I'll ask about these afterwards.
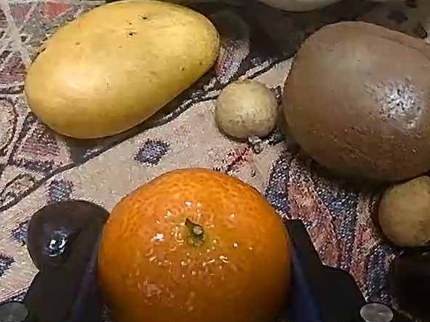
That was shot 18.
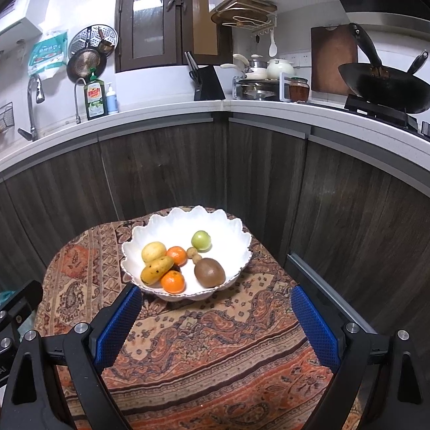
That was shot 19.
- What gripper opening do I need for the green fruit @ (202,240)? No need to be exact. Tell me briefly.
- Roughly 2 inches.
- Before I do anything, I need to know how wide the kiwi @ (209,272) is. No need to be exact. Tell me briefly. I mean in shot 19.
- Looks like 2 inches.
